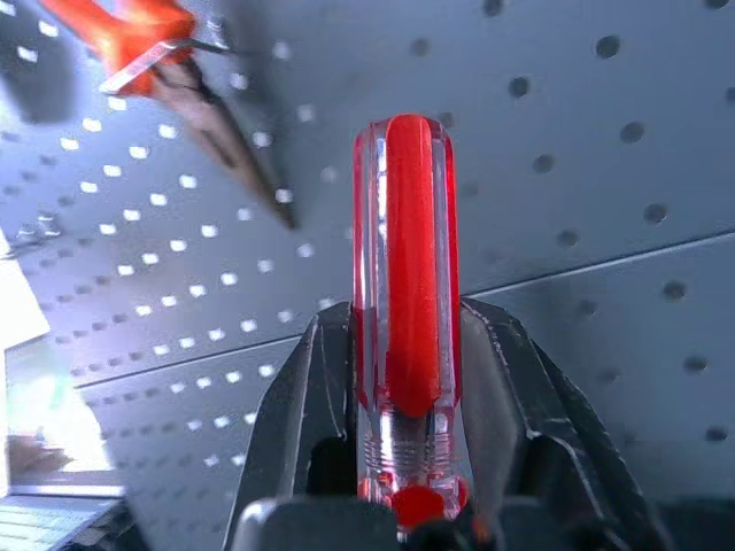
Quick one: point (668,423) or point (317,295), which is farther out from the camera?
a. point (668,423) b. point (317,295)
b
I'm wondering how far point (668,423) is from point (551,83).
a. 3.1 inches b. 4.5 inches
b
Point (36,256) — depth?
a. 7.1 inches b. 4.4 inches c. 11.3 inches d. 2.7 inches
c
the depth at point (572,85)?
a. 5.0 inches b. 3.3 inches c. 7.6 inches d. 11.6 inches
a
Compare point (335,248) with point (551,83): which one is closer to the camera?
a. point (551,83) b. point (335,248)
a
How far is point (317,295) to point (36,256)?
a. 3.9 inches b. 18.4 inches c. 8.4 inches d. 40.1 inches
c
is point (294,288) further away than 4.6 inches from cam
a. Yes b. No
a
